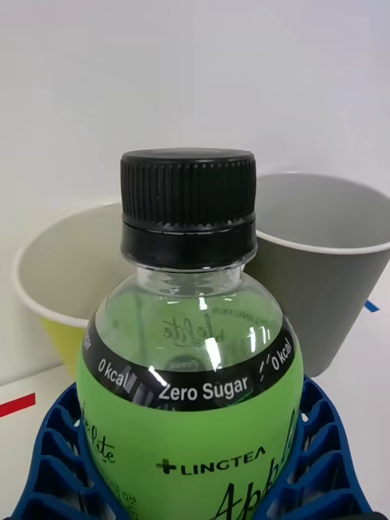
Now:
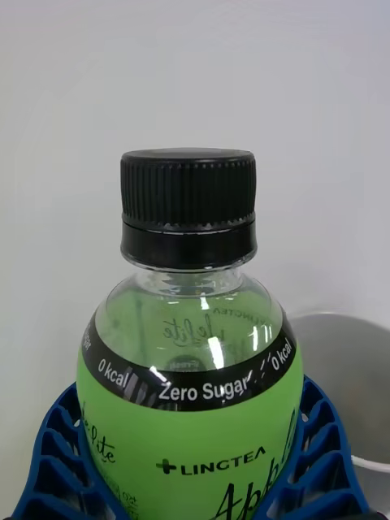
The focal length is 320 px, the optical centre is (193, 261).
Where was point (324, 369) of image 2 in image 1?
[296, 232]
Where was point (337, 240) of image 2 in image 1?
[310, 90]
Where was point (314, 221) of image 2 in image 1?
[286, 62]
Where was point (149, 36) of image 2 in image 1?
out of view
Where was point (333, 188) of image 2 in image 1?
[305, 26]
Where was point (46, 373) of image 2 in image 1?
[24, 176]
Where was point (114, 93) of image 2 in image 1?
out of view
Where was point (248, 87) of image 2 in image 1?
out of view
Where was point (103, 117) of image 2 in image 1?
out of view
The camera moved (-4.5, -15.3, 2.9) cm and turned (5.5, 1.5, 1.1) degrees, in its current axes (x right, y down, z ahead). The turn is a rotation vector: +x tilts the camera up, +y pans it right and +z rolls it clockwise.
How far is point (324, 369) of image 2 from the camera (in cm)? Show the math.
Match in image 1: (296, 232)
Lens distortion: small
Without the rotation = (296, 232) rotated by (-5.5, -1.5, -1.1) degrees = (286, 261)
Disparity in y = 261 - 369 = -108 px
Pixels from centre = 261 - 261 = 0 px
Depth = (focal length · move down - pixels from centre · move ahead) / disparity = (320 · (-15.3) - 0 · 2.9) / (-108) = (-4896 - 0) / (-108) = -4896 / (-108) = 45.3 cm
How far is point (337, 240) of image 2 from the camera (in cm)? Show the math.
Match in image 1: (310, 90)
Lens distortion: small
Without the rotation = (310, 90) rotated by (-5.5, -1.5, -1.1) degrees = (293, 127)
Disparity in y = 127 - 240 = -113 px
Pixels from centre = 127 - 261 = -134 px
Depth = (focal length · move down - pixels from centre · move ahead) / disparity = (320 · (-15.3) - (-134) · 2.9) / (-113) = (-4896 - (-388.6)) / (-113) = -4507.4 / (-113) = 39.9 cm
